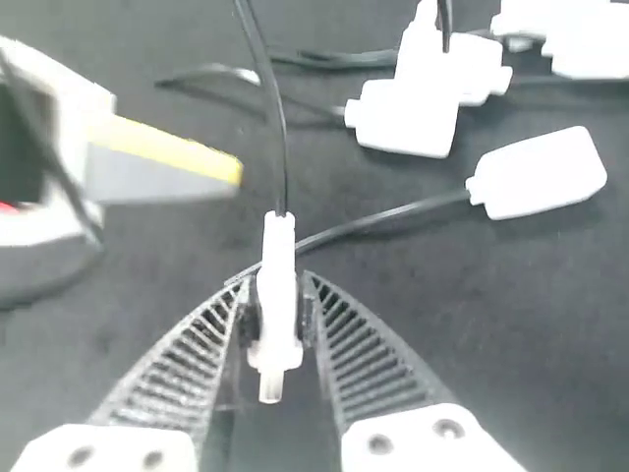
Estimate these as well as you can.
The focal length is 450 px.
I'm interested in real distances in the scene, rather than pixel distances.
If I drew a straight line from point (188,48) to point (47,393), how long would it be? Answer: About 8.3 in apart.
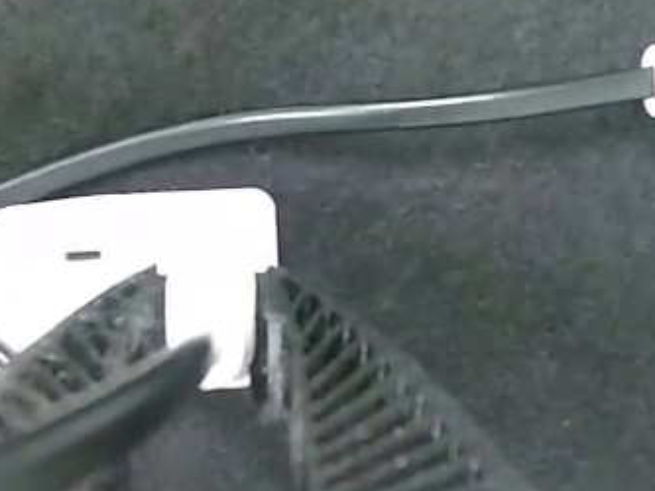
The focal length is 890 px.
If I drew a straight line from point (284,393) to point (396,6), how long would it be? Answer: About 3.0 in apart.
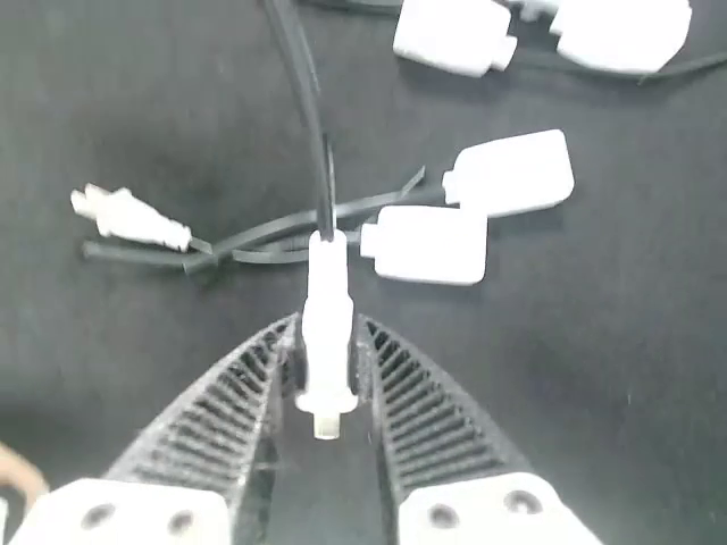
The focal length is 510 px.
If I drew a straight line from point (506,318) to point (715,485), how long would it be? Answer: About 4.8 in apart.
